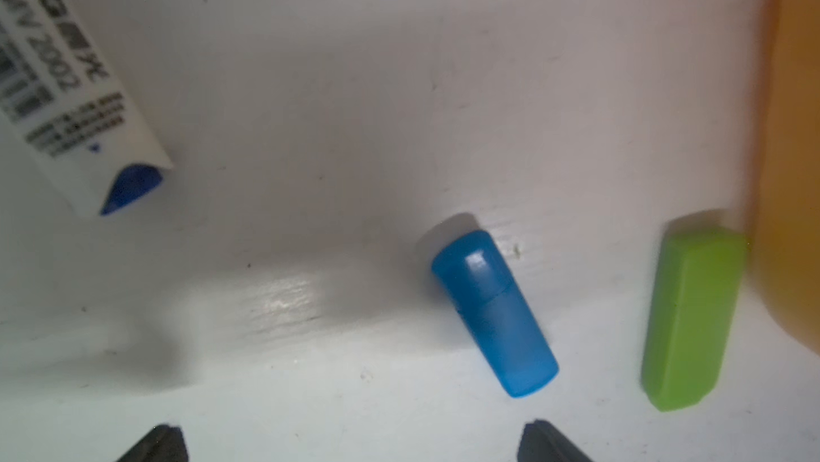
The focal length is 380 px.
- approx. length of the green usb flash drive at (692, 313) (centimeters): 5.8
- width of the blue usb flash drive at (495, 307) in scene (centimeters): 1.6
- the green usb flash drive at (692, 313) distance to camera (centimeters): 10.6
